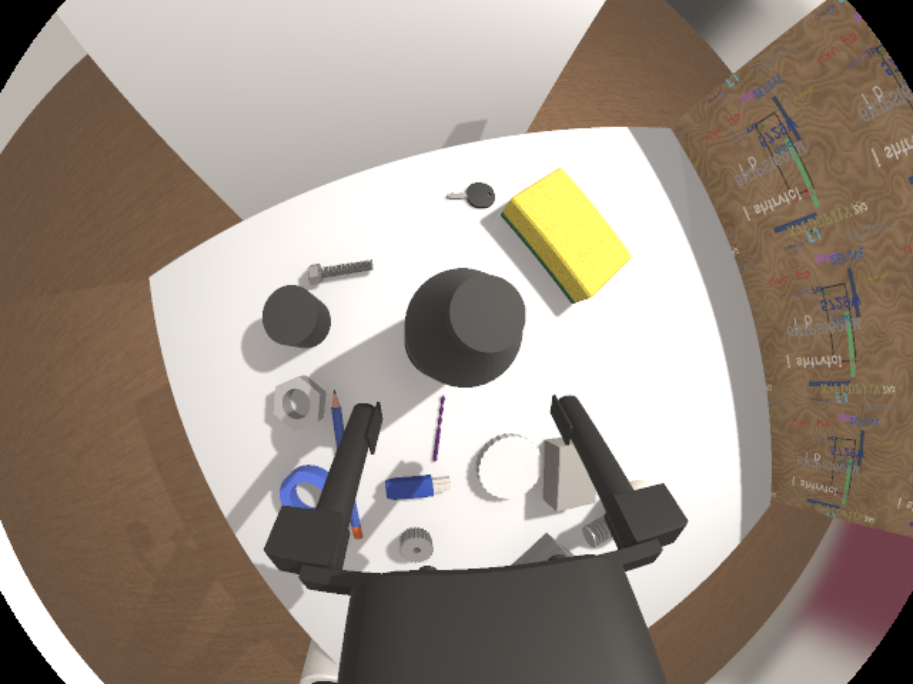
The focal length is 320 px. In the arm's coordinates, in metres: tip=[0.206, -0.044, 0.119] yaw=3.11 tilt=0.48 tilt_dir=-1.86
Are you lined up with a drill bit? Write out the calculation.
Drill bit: at (438, 429)
Where the gripper would land: (443, 391)
Gap right in the image ≈ -0.006 m
Gap up in the image ≈ -0.031 m
Image right, in the arm's axes = (cos(yaw), sin(yaw)) = (cos(3.11), sin(3.11)) = (-1.000, 0.032)
Image up, in the arm's axes = (-sin(yaw), cos(yaw)) = (-0.032, -1.000)
Move = gap right · image right + gap up · image up = -0.006 · (-1.000, 0.032) + (-0.031) · (-0.032, -1.000) = (0.007, 0.031) m
New position = tip + move = (0.206, -0.044) + (0.007, 0.031) = (0.213, -0.013) m
Length of the move = √(0.007² + 0.031²) = 0.032 m
Lined up (within 0.02 m)? 0.032 ≥ 0.02, so no
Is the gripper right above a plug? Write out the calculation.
Plug: at (415, 486)
Where the gripper would land: (443, 391)
Gap right in the image ≈ -0.028 m
Gap up in the image ≈ -0.077 m
Image right, in the arm's axes = (cos(yaw), sin(yaw)) = (cos(3.11), sin(3.11)) = (-1.000, 0.032)
Image up, in the arm's axes = (-sin(yaw), cos(yaw)) = (-0.032, -1.000)
Move = gap right · image right + gap up · image up = -0.028 · (-1.000, 0.032) + (-0.077) · (-0.032, -1.000) = (0.030, 0.076) m
New position = tip + move = (0.206, -0.044) + (0.030, 0.076) = (0.236, 0.032) m
Length of the move = √(0.030² + 0.076²) = 0.082 m
Lined up (within 0.02 m)? 0.082 ≥ 0.02, so no
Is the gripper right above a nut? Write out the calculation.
Nut: at (287, 408)
Where the gripper would land: (443, 391)
Gap right in the image ≈ -0.131 m
Gap up in the image ≈ -0.010 m
Image right, in the arm's axes = (cos(yaw), sin(yaw)) = (cos(3.11), sin(3.11)) = (-1.000, 0.032)
Image up, in the arm's axes = (-sin(yaw), cos(yaw)) = (-0.032, -1.000)
Move = gap right · image right + gap up · image up = -0.131 · (-1.000, 0.032) + (-0.010) · (-0.032, -1.000) = (0.131, 0.006) m
New position = tip + move = (0.206, -0.044) + (0.131, 0.006) = (0.337, -0.038) m
Length of the move = √(0.131² + 0.006²) = 0.131 m
Lined up (within 0.02 m)? 0.131 ≥ 0.02, so no
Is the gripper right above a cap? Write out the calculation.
Cap: at (508, 465)
Where the gripper would land: (443, 391)
Gap right in the image ≈ 0.051 m
Gap up in the image ≈ -0.065 m
Image right, in the arm's axes = (cos(yaw), sin(yaw)) = (cos(3.11), sin(3.11)) = (-1.000, 0.032)
Image up, in the arm's axes = (-sin(yaw), cos(yaw)) = (-0.032, -1.000)
Move = gap right · image right + gap up · image up = 0.051 · (-1.000, 0.032) + (-0.065) · (-0.032, -1.000) = (-0.049, 0.067) m
New position = tip + move = (0.206, -0.044) + (-0.049, 0.067) = (0.157, 0.023) m
Length of the move = √((-0.049)² + 0.067²) = 0.083 m
Lined up (within 0.02 m)? 0.083 ≥ 0.02, so no
